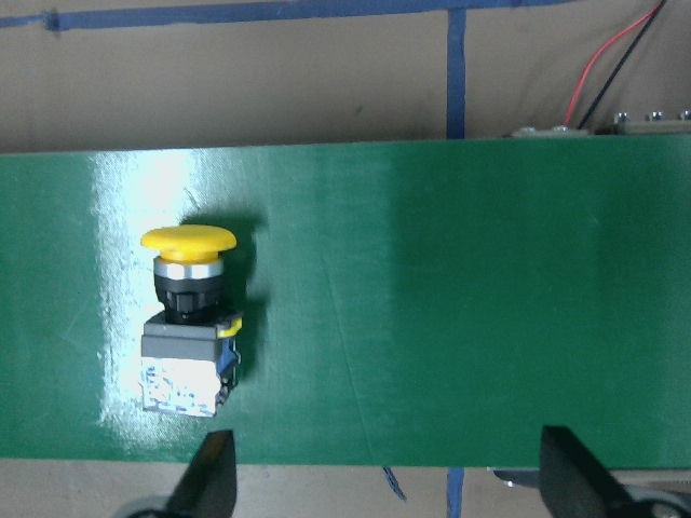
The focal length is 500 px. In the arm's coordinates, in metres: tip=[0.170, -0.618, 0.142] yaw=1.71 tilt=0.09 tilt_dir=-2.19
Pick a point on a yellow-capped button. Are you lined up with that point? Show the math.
Yellow-capped button: at (187, 312)
Spot straight below the gripper: (384, 373)
Gap right in the image ≈ -0.083 m
Gap up in the image ≈ 0.034 m
Image right, in the arm's axes = (cos(yaw), sin(yaw)) = (cos(1.71), sin(1.71)) = (-0.139, 0.990)
Image up, in the arm's axes = (-sin(yaw), cos(yaw)) = (-0.990, -0.139)
Move = gap right * image right + gap up * image up = -0.083 * (-0.139, 0.990) + 0.034 * (-0.990, -0.139) = (-0.022, -0.087) m
Goal = tip + move = (0.170, -0.618) + (-0.022, -0.087) = (0.148, -0.705) m
Length of the move = sqrt((-0.022)^2 + (-0.087)^2) = 0.090 m
Lined up (within 0.02 m)? 0.090 >= 0.02, so no
